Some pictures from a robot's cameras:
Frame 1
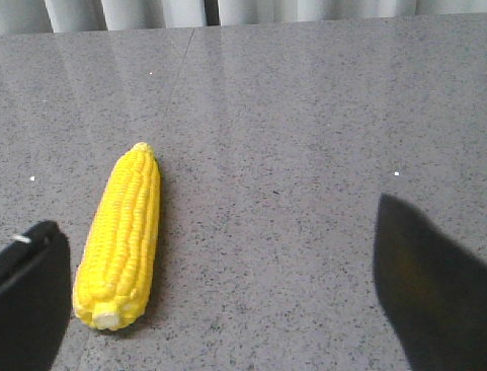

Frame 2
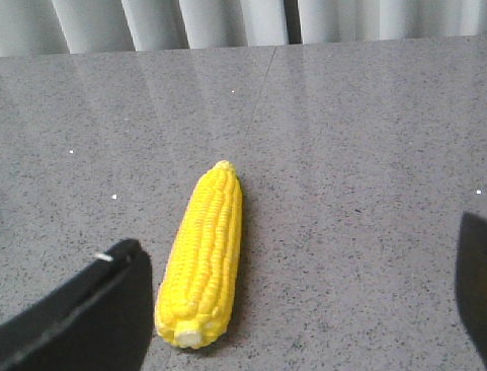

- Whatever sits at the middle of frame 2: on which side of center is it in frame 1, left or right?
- Left.
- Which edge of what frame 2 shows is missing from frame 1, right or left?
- Left.
